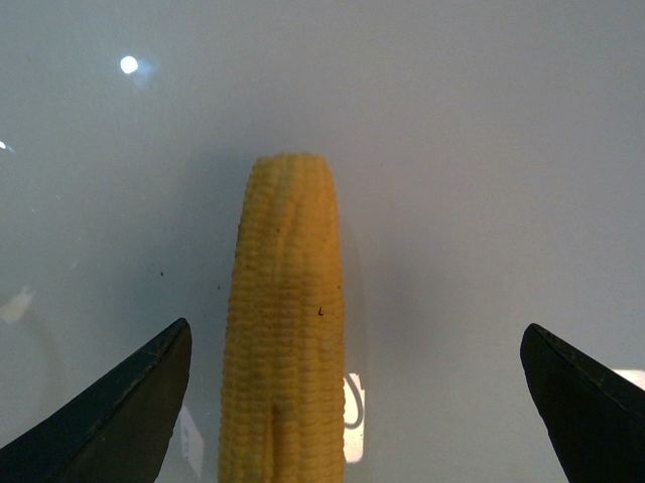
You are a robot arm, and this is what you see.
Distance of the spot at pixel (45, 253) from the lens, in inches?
From the viewpoint of this photo, the spot at pixel (45, 253) is 7.8 in away.

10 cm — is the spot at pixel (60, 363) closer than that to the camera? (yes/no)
no

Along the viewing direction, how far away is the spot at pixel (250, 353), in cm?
From where the picture was taken, the spot at pixel (250, 353) is about 14.4 cm away.

